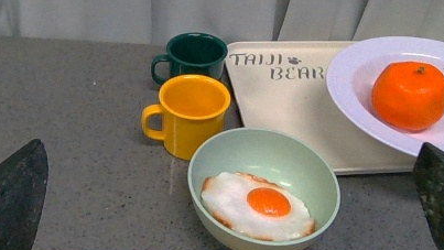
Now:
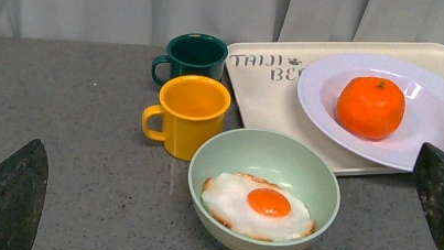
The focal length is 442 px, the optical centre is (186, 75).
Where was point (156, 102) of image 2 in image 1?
[156, 102]
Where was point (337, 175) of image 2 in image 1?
[337, 174]
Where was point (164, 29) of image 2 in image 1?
[164, 28]
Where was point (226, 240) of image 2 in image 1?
[226, 240]
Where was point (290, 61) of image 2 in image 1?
[289, 60]
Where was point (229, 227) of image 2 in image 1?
[229, 226]
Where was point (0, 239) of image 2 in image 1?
on the gripper
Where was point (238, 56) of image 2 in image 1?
[238, 55]
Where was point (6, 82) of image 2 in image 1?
[5, 81]
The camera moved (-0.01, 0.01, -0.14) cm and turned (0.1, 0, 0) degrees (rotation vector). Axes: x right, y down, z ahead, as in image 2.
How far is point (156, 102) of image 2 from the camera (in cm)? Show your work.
In image 1: (156, 102)
Lens distortion: small
With the camera's turn undone = (156, 102) rotated by (-0.1, 0, 0) degrees = (156, 103)
Parallax in y = 103 - 102 = 1 px, too small to triangulate
Depth: about 57.7 cm
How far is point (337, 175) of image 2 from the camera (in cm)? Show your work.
In image 1: (337, 174)
Lens distortion: small
With the camera's turn undone = (337, 174) rotated by (-0.1, 0, 0) degrees = (337, 175)
Parallax in x = 337 - 337 = 0 px, too small to triangulate
Depth: about 47.8 cm
